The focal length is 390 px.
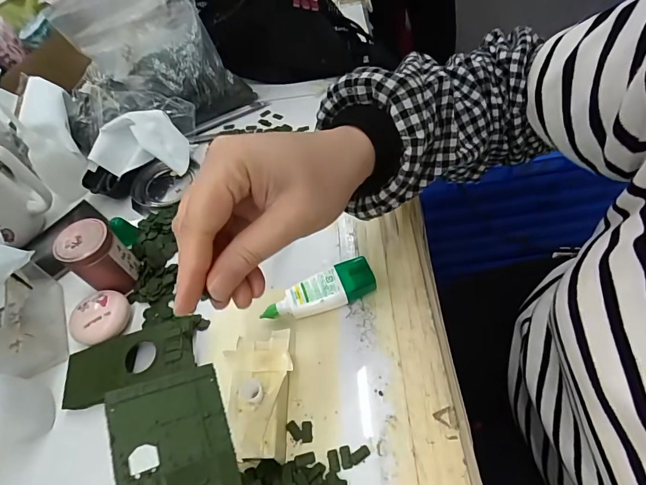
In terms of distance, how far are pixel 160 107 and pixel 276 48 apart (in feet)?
0.56

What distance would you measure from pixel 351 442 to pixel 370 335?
0.08 metres

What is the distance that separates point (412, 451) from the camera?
269mm

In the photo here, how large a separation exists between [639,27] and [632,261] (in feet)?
0.45

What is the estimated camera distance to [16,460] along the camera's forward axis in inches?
11.92

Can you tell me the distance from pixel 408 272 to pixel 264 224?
0.19 meters

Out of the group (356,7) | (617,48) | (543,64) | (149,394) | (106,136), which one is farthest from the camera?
(356,7)

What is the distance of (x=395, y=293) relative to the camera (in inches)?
13.25

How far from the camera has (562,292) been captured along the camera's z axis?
10.16 inches

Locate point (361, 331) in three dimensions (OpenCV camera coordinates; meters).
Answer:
(0.032, 0.074, 0.325)

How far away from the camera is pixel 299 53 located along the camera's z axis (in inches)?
20.97

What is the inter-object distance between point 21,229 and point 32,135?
0.10 meters

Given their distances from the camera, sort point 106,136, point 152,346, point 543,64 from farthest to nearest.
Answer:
point 106,136 > point 152,346 > point 543,64

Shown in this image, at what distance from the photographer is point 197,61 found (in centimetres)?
48.2

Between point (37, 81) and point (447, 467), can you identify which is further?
point (37, 81)

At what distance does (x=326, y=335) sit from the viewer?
0.33 meters

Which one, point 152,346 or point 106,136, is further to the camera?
point 106,136

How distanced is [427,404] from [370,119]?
206 millimetres

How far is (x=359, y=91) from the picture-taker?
0.812ft

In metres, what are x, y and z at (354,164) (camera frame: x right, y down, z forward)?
(0.019, -0.045, 0.226)

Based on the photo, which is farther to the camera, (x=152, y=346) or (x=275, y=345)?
(x=152, y=346)

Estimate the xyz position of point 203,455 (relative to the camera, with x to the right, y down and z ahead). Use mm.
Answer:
(-50, 90, 167)

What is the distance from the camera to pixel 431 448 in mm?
268
